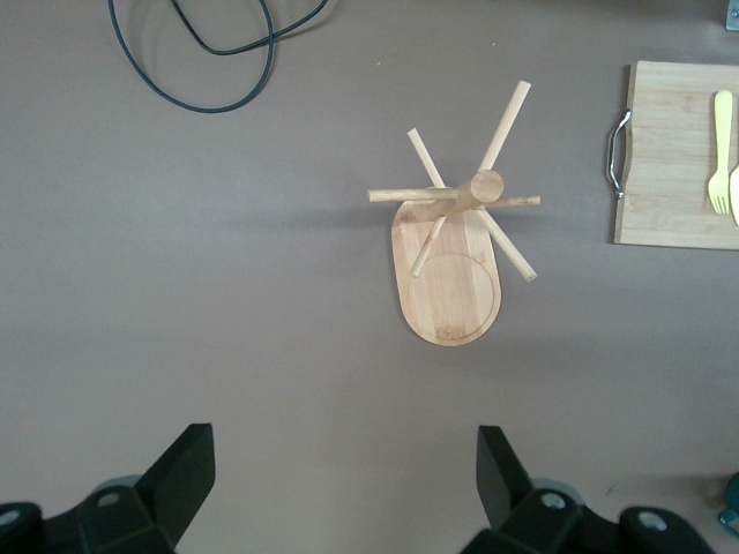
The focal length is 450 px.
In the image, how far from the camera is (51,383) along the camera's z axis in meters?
0.633

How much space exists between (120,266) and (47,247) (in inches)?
4.09

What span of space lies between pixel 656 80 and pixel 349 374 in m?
0.569

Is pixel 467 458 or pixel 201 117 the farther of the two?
pixel 467 458

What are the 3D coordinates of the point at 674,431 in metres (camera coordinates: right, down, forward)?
(0.435, 0.215, 0.639)

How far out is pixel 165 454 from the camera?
128 millimetres

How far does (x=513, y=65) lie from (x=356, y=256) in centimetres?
33.3

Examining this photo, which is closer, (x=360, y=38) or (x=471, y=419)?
(x=360, y=38)

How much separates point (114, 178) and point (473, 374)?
56.8 cm

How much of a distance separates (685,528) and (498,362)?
551mm

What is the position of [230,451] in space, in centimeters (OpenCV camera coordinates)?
(-20.6, 24.5, 64.2)

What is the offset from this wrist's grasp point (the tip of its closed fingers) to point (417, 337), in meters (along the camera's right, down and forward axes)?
(0.072, 0.016, 0.464)

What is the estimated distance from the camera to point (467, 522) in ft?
2.138

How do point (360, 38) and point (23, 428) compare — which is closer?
point (360, 38)

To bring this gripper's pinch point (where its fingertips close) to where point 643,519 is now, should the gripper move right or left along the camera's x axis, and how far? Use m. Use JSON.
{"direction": "right", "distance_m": 0.068}

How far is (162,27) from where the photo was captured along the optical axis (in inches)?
23.32

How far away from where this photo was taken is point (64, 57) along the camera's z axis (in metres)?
0.596

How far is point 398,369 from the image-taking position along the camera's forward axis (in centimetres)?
63.2

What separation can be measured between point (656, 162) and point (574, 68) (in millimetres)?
166

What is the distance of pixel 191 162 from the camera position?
0.608 metres

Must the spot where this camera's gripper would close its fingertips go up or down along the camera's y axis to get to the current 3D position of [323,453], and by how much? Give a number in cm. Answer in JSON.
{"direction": "down", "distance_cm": 18.4}

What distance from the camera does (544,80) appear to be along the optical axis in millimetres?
599

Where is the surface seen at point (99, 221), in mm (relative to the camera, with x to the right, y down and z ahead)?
(-378, -84, 614)

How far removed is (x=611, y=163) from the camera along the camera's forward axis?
604 mm

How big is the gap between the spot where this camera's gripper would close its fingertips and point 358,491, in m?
0.541
